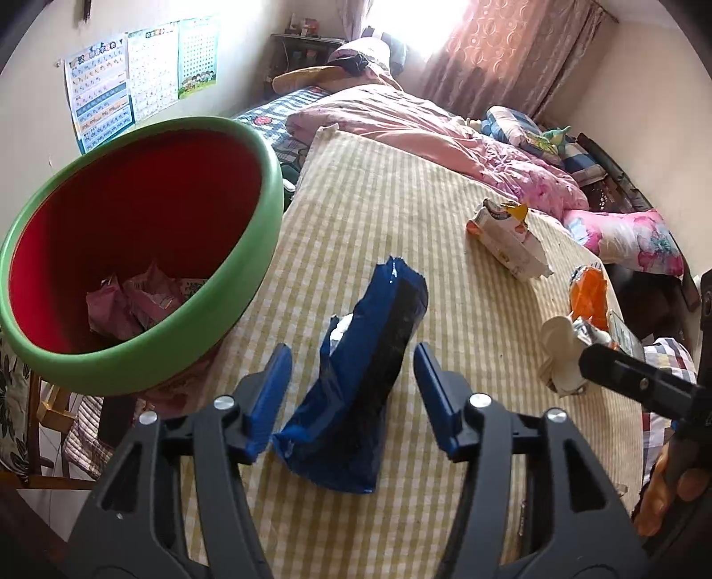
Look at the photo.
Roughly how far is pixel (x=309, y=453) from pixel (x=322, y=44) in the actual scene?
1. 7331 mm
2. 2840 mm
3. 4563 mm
2. 2840 mm
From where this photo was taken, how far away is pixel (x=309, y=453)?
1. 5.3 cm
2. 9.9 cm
2. 9.9 cm
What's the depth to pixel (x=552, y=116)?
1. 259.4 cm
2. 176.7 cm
2. 176.7 cm
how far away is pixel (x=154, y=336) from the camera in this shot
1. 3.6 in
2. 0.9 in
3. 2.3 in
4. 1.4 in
1. 3.6 in
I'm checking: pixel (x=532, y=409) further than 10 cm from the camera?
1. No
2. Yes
2. Yes
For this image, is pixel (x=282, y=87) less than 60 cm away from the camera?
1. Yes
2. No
2. No
